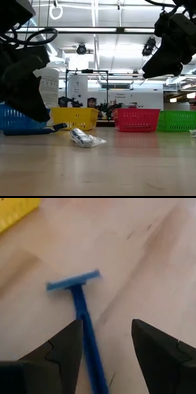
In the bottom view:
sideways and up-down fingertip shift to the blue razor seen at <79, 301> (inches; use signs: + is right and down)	[-0.8, -0.2]
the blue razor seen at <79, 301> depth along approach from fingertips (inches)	1.3
